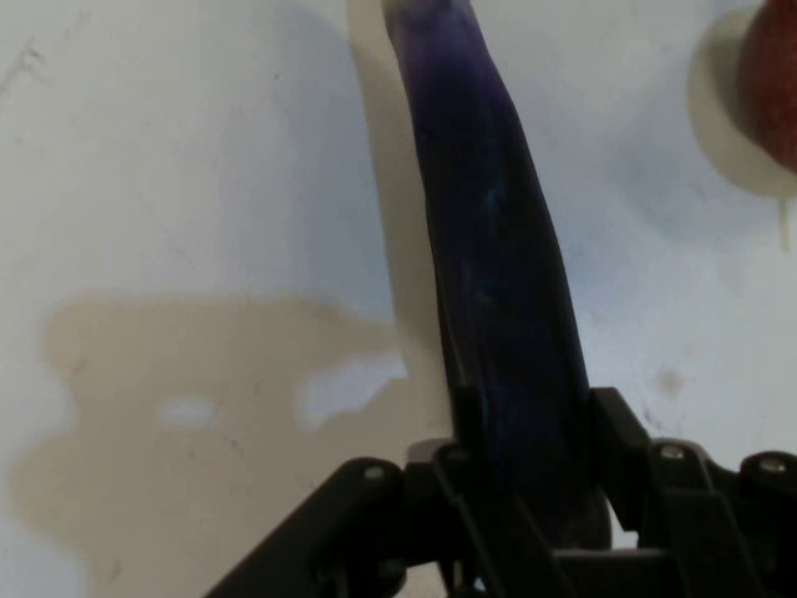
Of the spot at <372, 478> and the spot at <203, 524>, the spot at <372, 478> is higher.
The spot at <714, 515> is 13.9 cm above the tabletop.
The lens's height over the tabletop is 24.7 cm.
